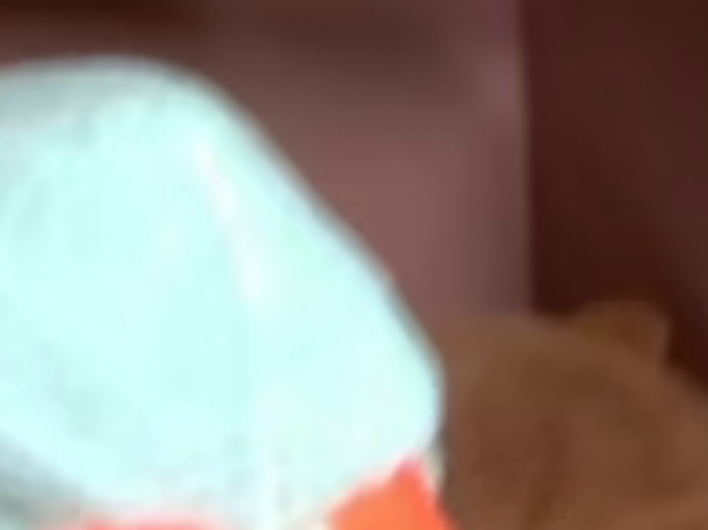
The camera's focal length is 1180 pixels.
Under 5.4 centimeters from the camera, pixel column 179, row 259?
Answer: No
Quick sanity check: pixel column 615, row 517 more than 10 centimeters out from the camera?
Answer: Yes
Would you say pixel column 658, row 92 or pixel column 241, row 430 is farther from the camera?
Answer: pixel column 658, row 92
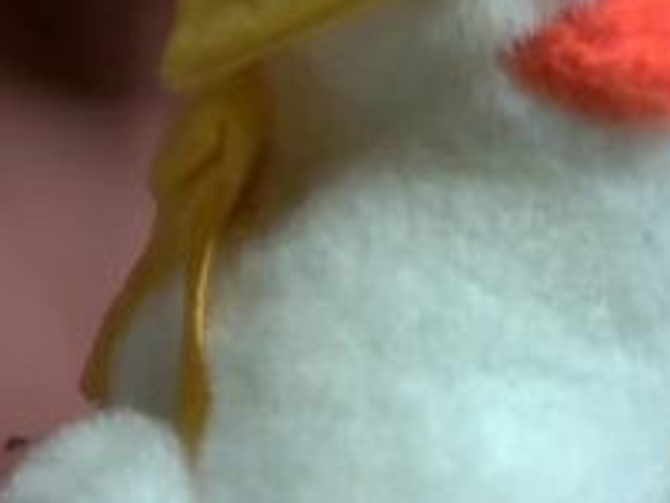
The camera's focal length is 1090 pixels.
Under 10 centimeters from the camera, pixel column 545, row 344?
Answer: Yes
Quick sanity check: pixel column 438, row 254 more than 3.1 centimeters out from the camera?
Answer: Yes
Would you say pixel column 88, row 131 or pixel column 435, row 318 is farther from the camera?
Answer: pixel column 88, row 131
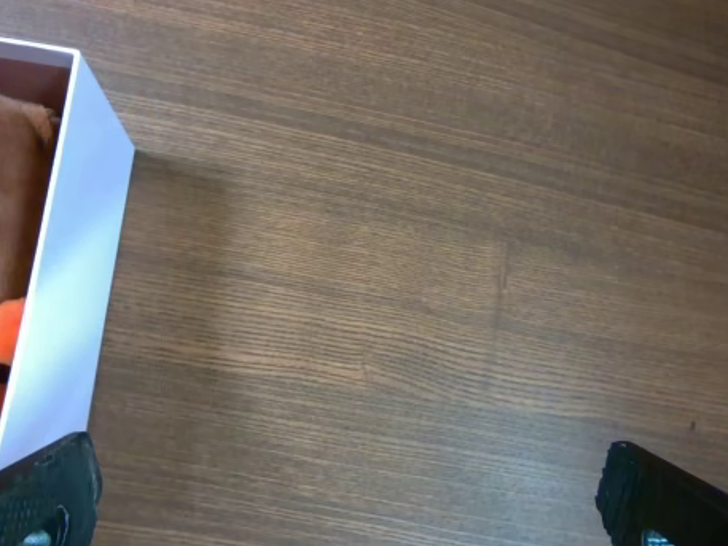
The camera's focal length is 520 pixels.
Under 15 centimeters from the camera, pixel column 399, row 508?
Answer: No
Quick sanity check: pixel column 684, row 145 more than 27 centimeters out from the camera?
Answer: Yes
Would you say pixel column 11, row 42 or pixel column 61, row 526 is farther from the camera?
Answer: pixel column 11, row 42
